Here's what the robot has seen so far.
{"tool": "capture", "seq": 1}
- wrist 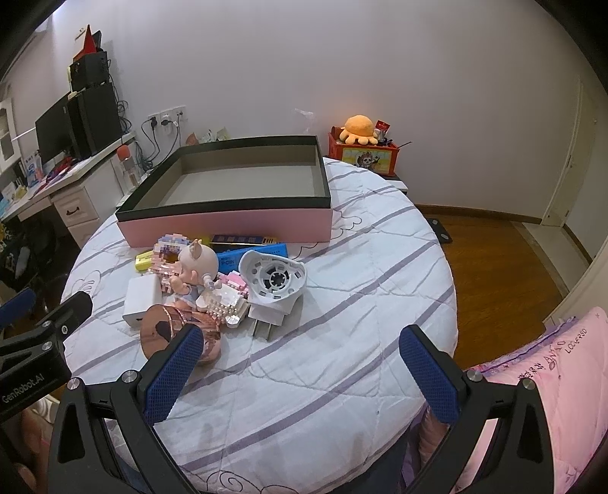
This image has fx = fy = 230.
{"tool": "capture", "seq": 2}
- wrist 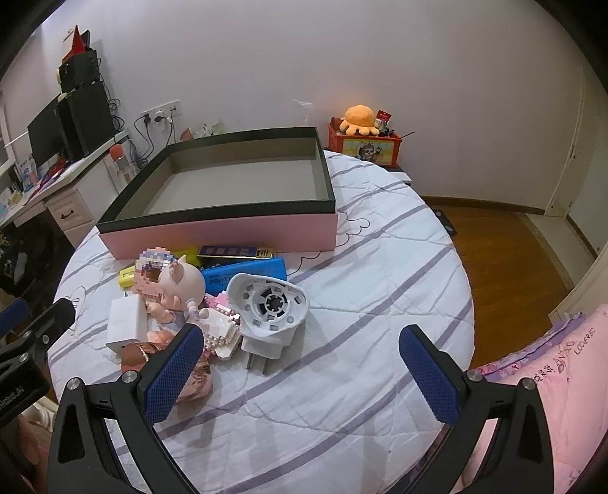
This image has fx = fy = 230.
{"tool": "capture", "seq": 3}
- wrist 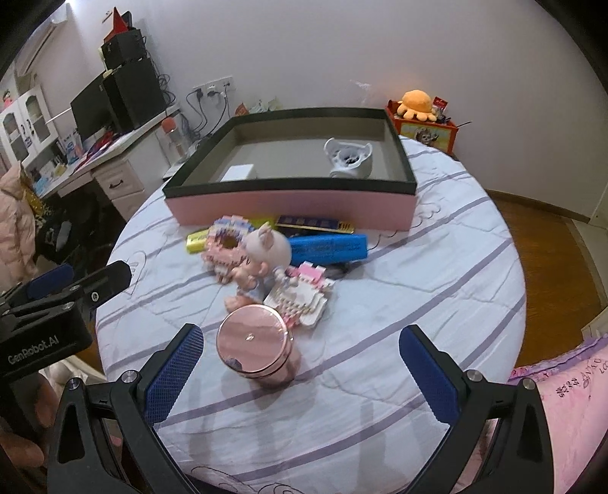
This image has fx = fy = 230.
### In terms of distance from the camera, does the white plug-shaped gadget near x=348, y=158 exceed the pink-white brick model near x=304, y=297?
yes

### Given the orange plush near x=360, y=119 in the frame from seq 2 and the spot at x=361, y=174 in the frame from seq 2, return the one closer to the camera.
the spot at x=361, y=174 in the frame from seq 2

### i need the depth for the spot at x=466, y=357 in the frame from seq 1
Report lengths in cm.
82.4 centimetres

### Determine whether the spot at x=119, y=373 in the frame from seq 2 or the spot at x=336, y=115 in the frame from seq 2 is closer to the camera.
the spot at x=119, y=373 in the frame from seq 2

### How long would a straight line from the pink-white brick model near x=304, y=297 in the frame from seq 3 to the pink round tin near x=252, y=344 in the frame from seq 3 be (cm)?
5.8 centimetres

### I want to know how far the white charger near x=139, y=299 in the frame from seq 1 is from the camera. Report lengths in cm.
19.3 centimetres

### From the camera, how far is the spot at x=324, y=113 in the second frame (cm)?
103.0 centimetres

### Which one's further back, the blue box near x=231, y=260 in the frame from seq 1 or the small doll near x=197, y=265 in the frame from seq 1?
the blue box

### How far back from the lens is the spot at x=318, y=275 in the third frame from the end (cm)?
23.9 centimetres

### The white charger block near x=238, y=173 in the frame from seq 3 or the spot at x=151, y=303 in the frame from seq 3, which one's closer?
the spot at x=151, y=303 in the frame from seq 3

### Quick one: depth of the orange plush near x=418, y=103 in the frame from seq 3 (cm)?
76.3 centimetres

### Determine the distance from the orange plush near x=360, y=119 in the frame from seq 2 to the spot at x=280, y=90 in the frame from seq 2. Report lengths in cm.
41.8 centimetres

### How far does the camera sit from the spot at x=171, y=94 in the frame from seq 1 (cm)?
88.6 centimetres

